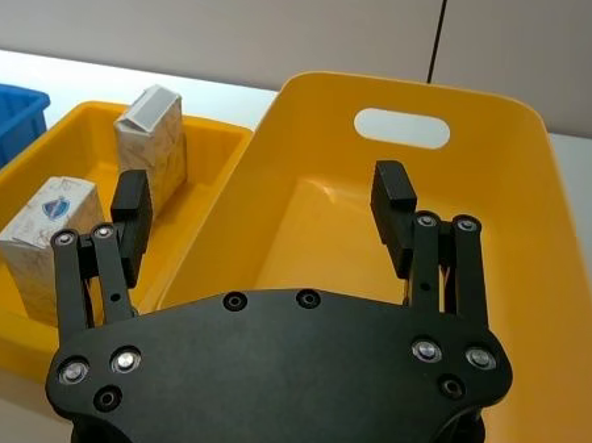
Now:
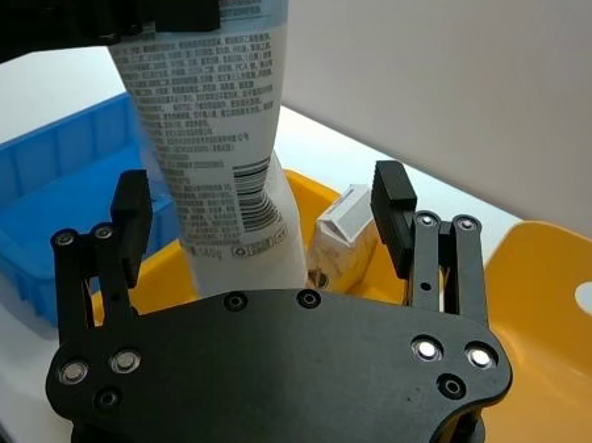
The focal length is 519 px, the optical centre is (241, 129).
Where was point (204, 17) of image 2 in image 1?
moved
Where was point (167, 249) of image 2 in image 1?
out of view
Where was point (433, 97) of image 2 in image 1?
[215, 11]
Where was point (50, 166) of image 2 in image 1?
out of view
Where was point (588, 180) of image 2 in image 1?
[354, 45]
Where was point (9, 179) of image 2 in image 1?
out of view
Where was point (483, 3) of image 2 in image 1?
out of view
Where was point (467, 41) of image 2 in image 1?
out of view
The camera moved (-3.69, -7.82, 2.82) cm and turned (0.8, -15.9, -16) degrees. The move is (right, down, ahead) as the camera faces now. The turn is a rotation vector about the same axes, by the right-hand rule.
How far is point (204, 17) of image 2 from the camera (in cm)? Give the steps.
Match in image 1: it moved, so can't triangulate
Depth: about 14.0 cm
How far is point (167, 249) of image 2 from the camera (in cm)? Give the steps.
Match in image 1: out of view, so can't triangulate
Depth: about 40.2 cm
